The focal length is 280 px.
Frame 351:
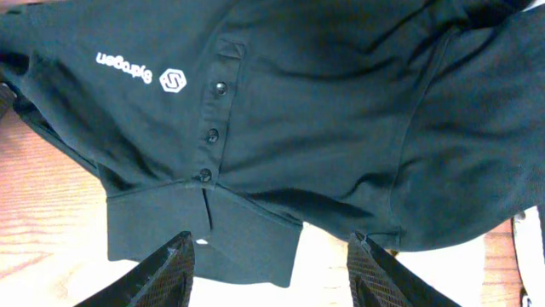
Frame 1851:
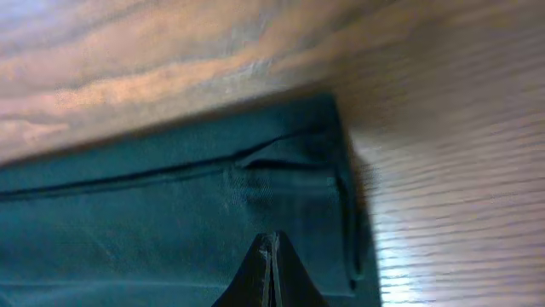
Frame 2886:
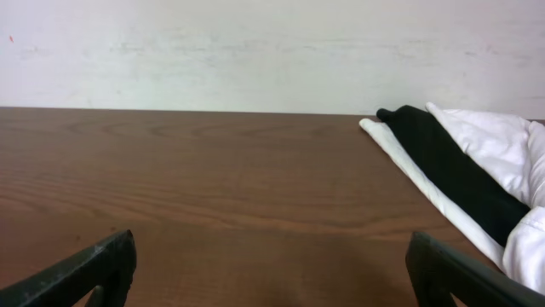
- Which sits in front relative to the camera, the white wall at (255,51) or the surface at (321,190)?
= surface at (321,190)
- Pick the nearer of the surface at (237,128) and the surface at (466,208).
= surface at (466,208)
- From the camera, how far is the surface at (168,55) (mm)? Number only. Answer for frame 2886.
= 587
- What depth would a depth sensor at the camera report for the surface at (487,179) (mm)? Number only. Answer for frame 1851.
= 121
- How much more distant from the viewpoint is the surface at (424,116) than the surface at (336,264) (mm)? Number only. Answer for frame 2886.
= 223
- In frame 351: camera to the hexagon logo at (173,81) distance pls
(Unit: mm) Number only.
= 273
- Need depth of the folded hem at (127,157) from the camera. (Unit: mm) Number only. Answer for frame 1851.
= 168
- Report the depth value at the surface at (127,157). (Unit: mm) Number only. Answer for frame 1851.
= 168
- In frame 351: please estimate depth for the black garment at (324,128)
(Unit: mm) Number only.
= 271
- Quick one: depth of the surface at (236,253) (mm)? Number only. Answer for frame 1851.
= 159
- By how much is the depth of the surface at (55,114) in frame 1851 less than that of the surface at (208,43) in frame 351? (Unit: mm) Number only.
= 95
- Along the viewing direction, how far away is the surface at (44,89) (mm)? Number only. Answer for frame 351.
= 264
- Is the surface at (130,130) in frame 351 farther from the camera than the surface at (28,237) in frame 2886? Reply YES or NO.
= NO
